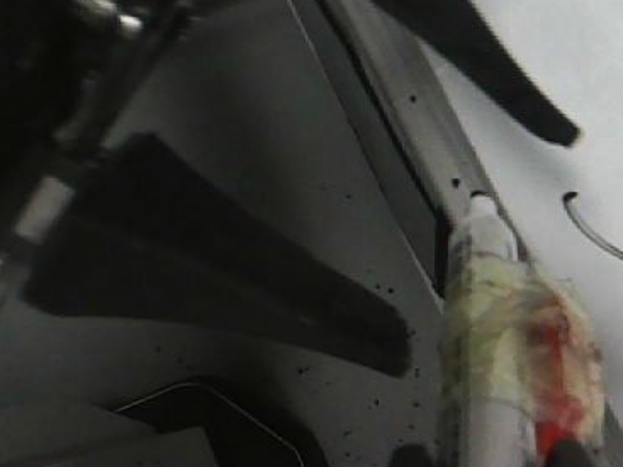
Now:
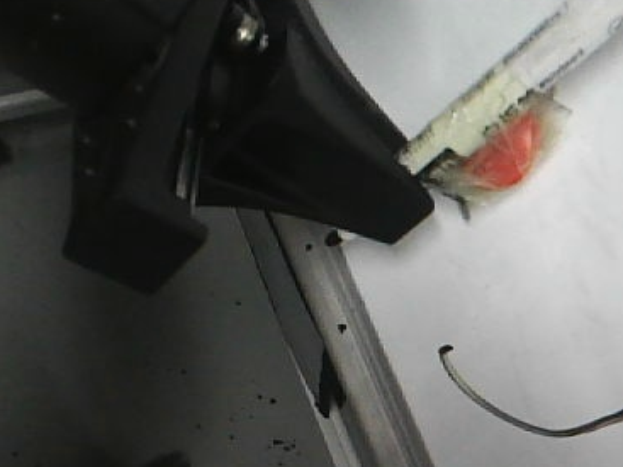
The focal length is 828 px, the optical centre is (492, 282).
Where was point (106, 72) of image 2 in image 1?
moved
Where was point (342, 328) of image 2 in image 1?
[455, 183]
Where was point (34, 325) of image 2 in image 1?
hidden
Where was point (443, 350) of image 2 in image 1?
[567, 197]
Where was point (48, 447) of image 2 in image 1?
[186, 341]
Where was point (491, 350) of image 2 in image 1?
[620, 193]
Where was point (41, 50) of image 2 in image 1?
moved
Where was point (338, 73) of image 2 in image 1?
moved
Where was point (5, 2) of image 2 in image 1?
moved
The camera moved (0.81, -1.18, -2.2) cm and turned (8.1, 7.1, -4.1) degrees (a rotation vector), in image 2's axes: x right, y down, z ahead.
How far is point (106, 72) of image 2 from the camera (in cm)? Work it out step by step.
Same point in image 1: it moved, so can't triangulate
Estimated depth ≈ 19.0 cm
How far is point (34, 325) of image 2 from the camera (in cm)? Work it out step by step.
Same point in image 1: hidden, so can't triangulate
Estimated depth ≈ 116.1 cm
